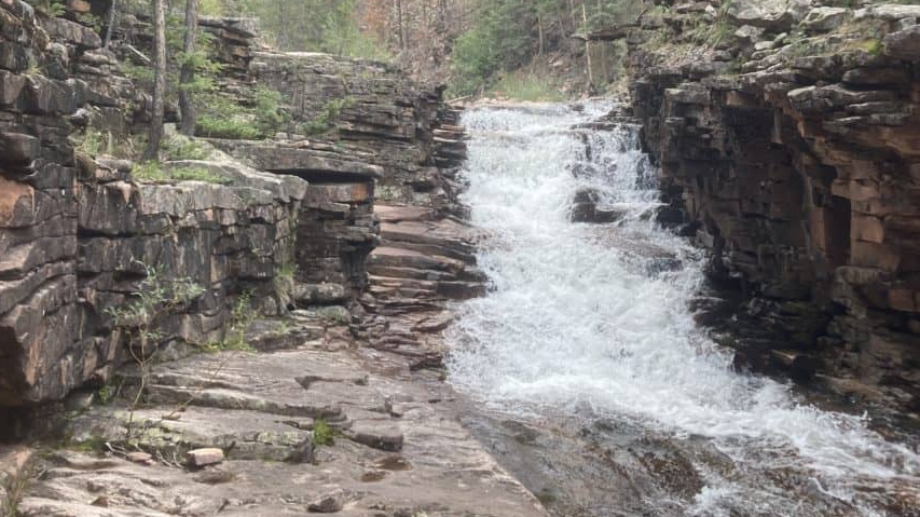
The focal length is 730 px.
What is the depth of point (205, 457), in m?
5.363
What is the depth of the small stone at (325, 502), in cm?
504.3
